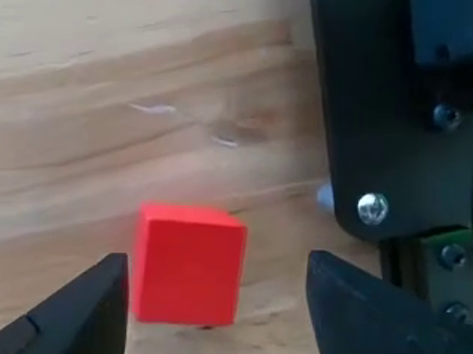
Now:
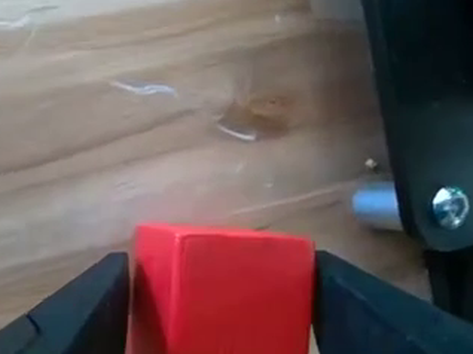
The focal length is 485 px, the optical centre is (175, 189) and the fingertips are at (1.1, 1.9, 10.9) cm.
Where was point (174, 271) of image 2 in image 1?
[145, 244]
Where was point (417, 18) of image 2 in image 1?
[355, 65]
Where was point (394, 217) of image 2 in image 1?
[333, 213]
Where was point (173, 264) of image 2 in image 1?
[145, 239]
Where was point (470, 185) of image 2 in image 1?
[393, 192]
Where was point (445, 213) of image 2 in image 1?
[367, 213]
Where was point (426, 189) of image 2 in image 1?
[354, 194]
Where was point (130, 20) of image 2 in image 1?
[146, 57]
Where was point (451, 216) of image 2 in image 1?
[372, 215]
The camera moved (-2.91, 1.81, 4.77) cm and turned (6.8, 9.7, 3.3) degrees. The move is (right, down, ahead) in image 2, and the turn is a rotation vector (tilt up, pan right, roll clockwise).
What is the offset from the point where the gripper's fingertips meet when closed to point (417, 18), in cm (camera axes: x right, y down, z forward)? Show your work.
Same point in image 1: (355, 65)
Lens distortion: small
Corrected for the turn = (355, 65) rotated by (-6.8, -9.7, -3.3) degrees = (258, 122)
Parallax in x = 258 - 417 = -159 px
Pixels from centre = 258 - 175 = 83 px
Depth = (focal length * move right - pixels from centre * move ahead) / parallax = (485 * (-2.91) - 83 * 4.77) / (-159) = (-1411.35 - 395.91) / (-159) = -1807.26 / (-159) = 11.4 cm
Right of the camera = (x - centre x) * depth / focal length = (417 - 175) * 11.4 / 485 = 5.7 cm
Down from the camera = (y - centre y) * depth / focal length = (18 - 189) * 11.4 / 485 = -4.0 cm
Offset = (right, down, depth) - fingertips = (5.7, -4.0, 11.4) - (1.1, 1.9, 10.9) = (4.6, -5.9, 0.5) cm
Would closing now pinch that exact spot? no
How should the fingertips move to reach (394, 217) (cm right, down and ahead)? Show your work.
Same point in image 1: (333, 213)
Lens distortion: small
Corrected for the turn = (333, 213) rotated by (-6.8, -9.7, -3.3) degrees = (250, 263)
Parallax in x = 250 - 394 = -144 px
Pixels from centre = 250 - 175 = 75 px
Depth = (focal length * move right - pixels from centre * move ahead) / parallax = (485 * (-2.91) - 75 * 4.77) / (-144) = (-1411.35 - 357.75) / (-144) = -1769.1 / (-144) = 12.3 cm
Right of the camera = (x - centre x) * depth / focal length = (394 - 175) * 12.3 / 485 = 5.6 cm
Down from the camera = (y - centre y) * depth / focal length = (217 - 189) * 12.3 / 485 = 0.7 cm
Offset = (right, down, depth) - fingertips = (5.6, 0.7, 12.3) - (1.1, 1.9, 10.9) = (4.5, -1.2, 1.4) cm
Would closing now pinch that exact spot? no
